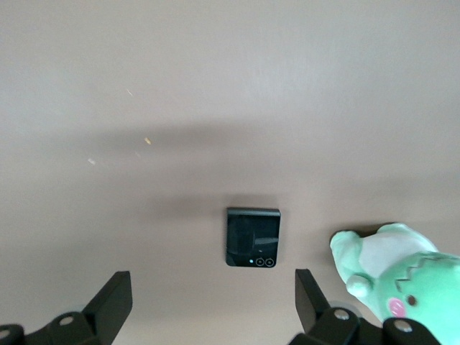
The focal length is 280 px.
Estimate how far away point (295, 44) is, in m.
0.31
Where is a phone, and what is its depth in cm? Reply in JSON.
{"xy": [253, 228], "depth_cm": 35.8}
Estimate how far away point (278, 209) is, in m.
0.36
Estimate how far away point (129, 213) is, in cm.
37.1
